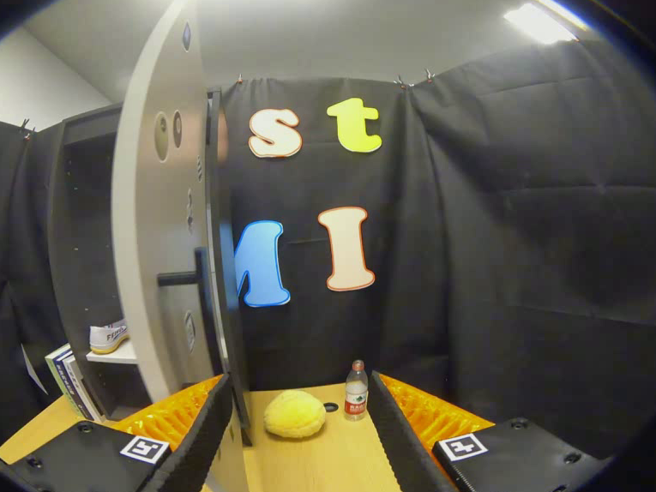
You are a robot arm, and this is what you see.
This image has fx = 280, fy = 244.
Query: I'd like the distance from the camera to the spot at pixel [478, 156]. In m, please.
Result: 0.711 metres
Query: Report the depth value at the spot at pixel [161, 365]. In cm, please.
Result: 13.1 centimetres
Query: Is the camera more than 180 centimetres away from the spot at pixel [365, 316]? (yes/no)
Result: No
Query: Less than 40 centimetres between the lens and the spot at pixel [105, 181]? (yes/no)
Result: No
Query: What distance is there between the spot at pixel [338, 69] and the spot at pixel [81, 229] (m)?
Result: 1.069 metres
